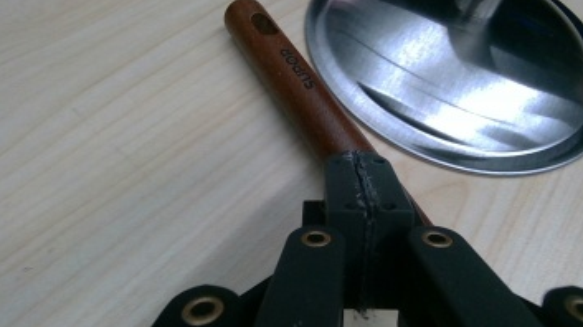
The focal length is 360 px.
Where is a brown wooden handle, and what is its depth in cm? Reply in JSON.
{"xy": [294, 85], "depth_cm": 11.8}
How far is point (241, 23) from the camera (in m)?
0.143
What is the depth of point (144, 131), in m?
0.133
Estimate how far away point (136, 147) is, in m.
0.129
